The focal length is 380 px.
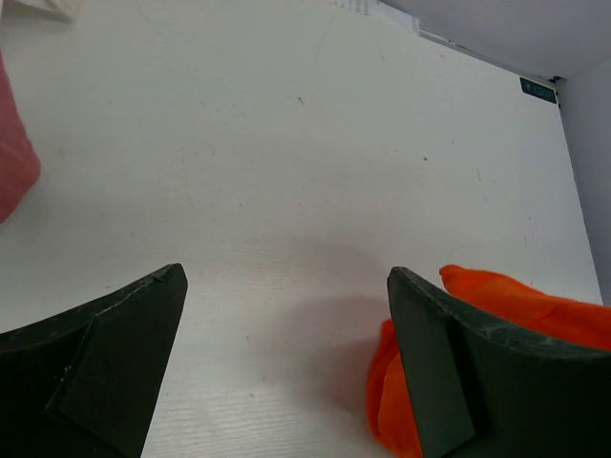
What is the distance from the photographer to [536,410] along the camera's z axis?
5.8cm

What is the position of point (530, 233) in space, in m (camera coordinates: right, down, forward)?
(0.384, 0.001, 0.616)

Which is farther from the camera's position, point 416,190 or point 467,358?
point 416,190

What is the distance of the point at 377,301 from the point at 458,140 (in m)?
0.31

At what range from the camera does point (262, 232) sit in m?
0.41

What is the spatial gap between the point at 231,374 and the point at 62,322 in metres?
0.30

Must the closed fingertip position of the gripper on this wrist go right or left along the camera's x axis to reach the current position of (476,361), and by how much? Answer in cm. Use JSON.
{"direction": "right", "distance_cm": 4.1}

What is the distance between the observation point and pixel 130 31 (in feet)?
1.28

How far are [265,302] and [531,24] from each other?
669 mm

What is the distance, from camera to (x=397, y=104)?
544 millimetres

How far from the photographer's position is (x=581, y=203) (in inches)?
29.25

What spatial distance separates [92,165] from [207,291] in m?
0.16

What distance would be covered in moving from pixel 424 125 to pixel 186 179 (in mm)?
367

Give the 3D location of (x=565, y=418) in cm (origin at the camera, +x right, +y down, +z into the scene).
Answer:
(3.9, 2.7, 5.5)

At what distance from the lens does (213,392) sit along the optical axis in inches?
13.78

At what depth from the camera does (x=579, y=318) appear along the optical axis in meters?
0.21

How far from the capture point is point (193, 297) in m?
0.36

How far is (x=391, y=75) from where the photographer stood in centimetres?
55.2

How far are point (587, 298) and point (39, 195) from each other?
81.2cm

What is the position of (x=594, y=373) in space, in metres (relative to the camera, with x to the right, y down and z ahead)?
(0.037, 0.018, 0.046)

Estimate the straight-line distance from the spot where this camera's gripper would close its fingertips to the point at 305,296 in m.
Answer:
0.27

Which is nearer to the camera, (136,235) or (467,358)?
(467,358)

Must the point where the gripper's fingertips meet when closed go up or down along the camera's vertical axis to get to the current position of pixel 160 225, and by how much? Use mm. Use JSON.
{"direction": "up", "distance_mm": 23}

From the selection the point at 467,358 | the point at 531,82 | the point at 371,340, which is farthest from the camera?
the point at 531,82

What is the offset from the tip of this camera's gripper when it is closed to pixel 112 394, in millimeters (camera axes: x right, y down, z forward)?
(-42, 25, -55)

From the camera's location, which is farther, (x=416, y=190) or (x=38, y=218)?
(x=416, y=190)

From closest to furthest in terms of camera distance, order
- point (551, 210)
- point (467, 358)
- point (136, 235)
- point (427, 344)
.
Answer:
point (467, 358)
point (427, 344)
point (136, 235)
point (551, 210)
